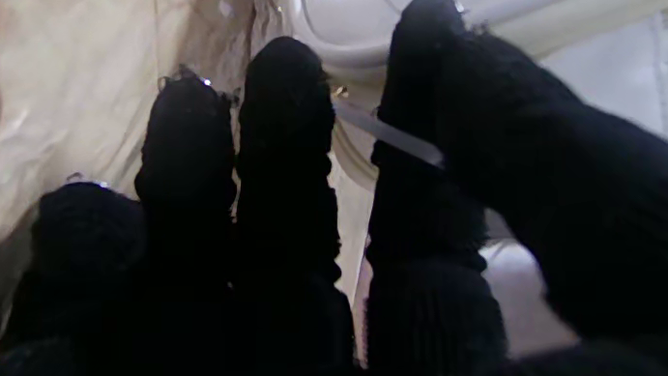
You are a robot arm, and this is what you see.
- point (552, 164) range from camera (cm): 7.2
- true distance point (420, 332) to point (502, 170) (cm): 3.4
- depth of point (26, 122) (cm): 9.9
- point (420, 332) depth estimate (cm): 9.6
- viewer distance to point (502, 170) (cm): 7.7
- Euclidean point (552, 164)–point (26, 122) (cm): 9.4
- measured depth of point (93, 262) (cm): 9.1
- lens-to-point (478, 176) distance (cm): 8.2
